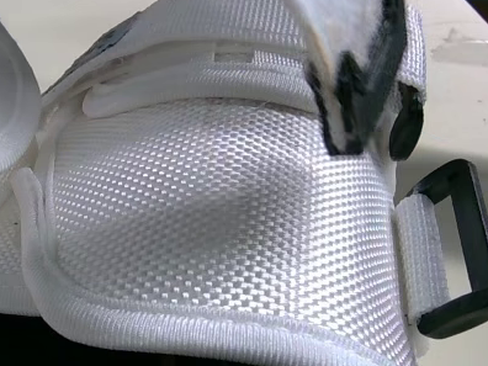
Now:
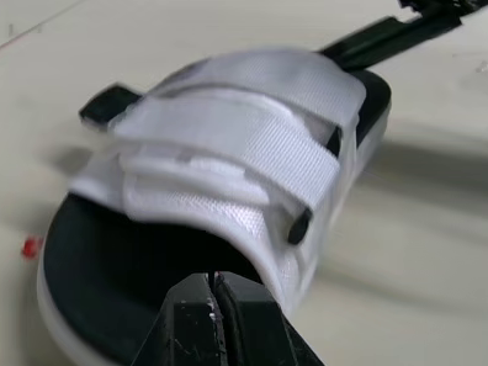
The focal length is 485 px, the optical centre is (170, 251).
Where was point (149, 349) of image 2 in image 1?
on the gripper
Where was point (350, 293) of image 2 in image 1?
hidden
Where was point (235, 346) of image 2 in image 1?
on the gripper
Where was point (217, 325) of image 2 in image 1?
on the gripper
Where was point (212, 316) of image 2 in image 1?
on the gripper
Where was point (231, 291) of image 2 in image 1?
on the gripper
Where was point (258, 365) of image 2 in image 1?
on the gripper
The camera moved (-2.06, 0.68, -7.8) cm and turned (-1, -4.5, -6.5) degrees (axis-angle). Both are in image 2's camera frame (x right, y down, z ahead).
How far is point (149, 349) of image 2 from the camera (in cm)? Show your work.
Match in image 1: it moves with the camera, so can't triangulate
Depth: about 7.2 cm
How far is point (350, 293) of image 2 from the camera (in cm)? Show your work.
Match in image 1: hidden, so can't triangulate
Depth: about 18.7 cm
